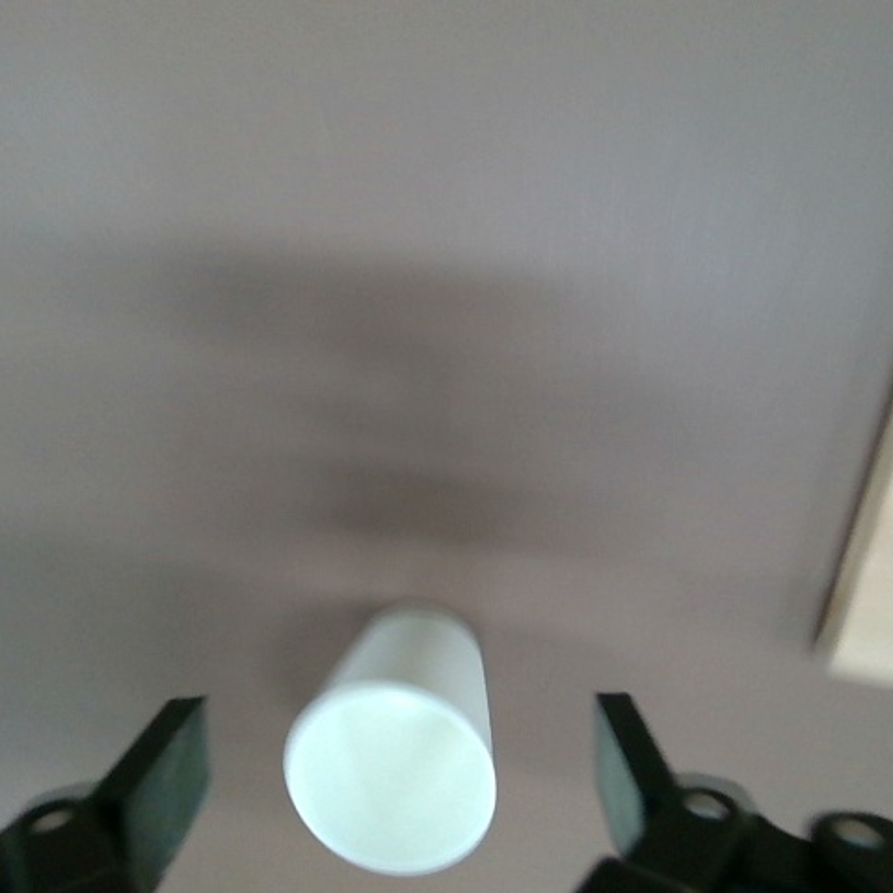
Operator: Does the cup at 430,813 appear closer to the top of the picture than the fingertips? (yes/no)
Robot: No.
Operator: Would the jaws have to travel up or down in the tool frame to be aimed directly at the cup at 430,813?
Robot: Down.
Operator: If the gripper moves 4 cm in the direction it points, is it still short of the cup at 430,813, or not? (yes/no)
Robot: Yes.
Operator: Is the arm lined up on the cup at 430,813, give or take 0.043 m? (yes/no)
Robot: No.
